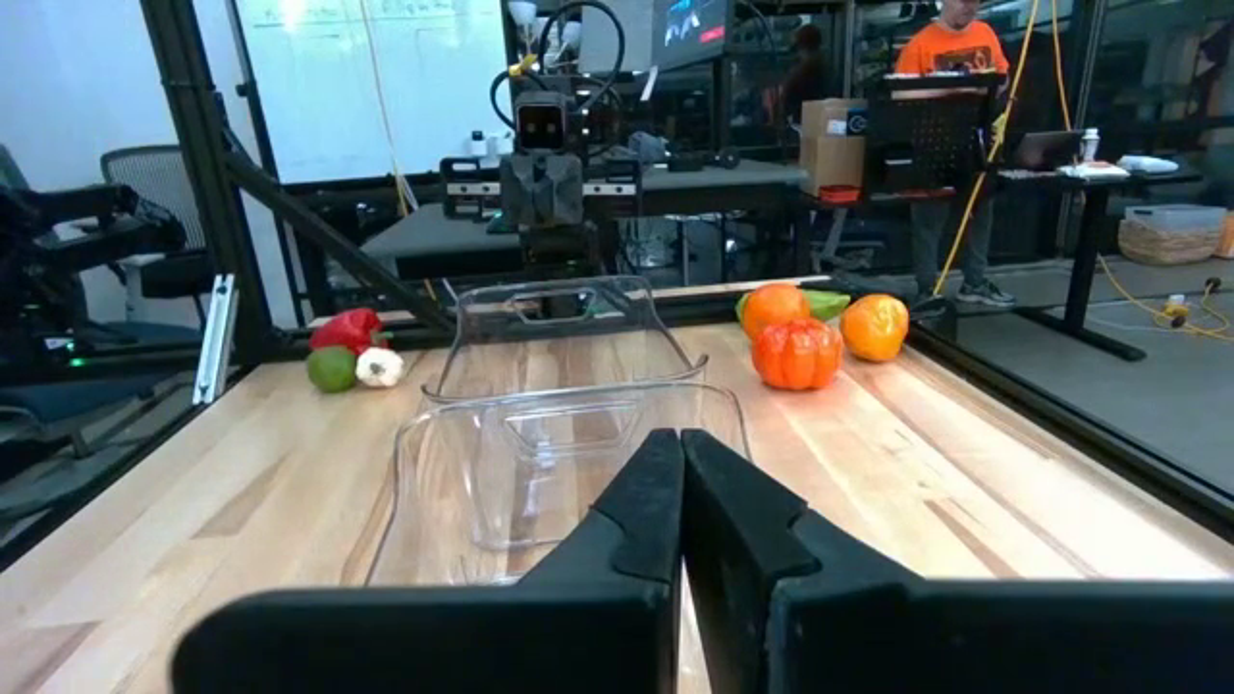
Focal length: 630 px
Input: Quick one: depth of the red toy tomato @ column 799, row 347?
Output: 56.4 centimeters
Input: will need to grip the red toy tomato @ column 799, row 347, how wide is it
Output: 7.9 centimeters
